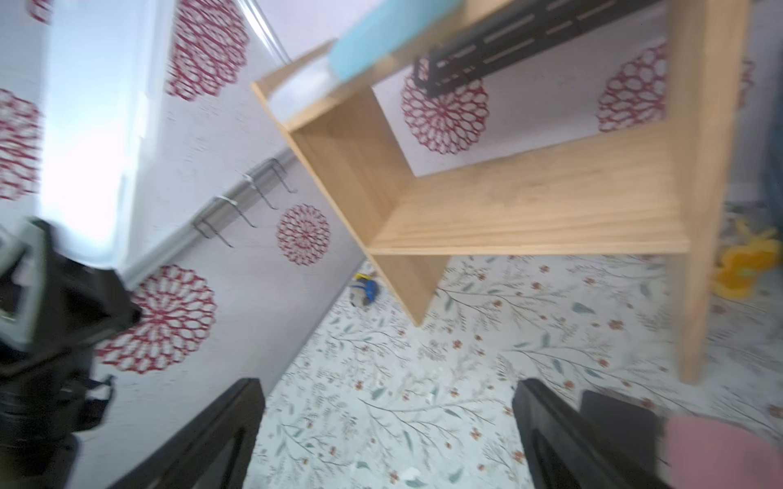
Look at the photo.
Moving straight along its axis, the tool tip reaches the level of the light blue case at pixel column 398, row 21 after 11.7 centimetres.
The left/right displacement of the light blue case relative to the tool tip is 0.4 centimetres to the right.
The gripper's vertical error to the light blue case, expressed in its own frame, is 12.0 centimetres up.
